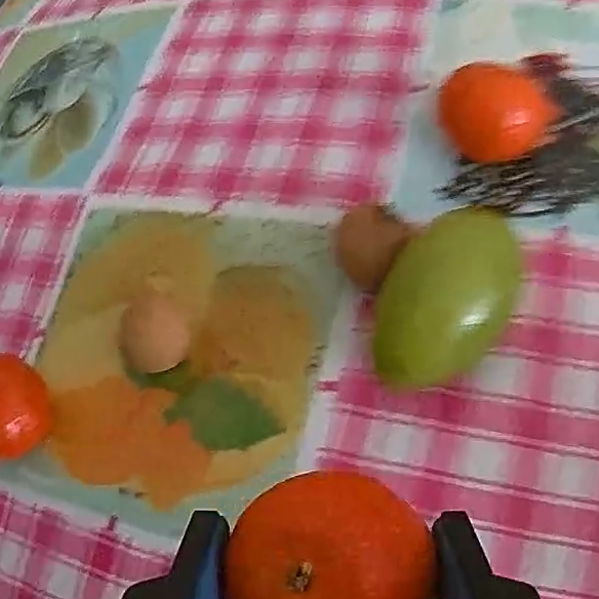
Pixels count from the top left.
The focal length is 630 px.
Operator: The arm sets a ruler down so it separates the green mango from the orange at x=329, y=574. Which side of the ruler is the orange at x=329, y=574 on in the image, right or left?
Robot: Left.
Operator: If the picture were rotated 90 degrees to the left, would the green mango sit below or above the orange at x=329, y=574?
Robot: Above.
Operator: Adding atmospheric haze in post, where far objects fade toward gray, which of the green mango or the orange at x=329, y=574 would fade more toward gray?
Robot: The green mango.
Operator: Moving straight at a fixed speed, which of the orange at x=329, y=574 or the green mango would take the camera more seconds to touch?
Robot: The green mango.
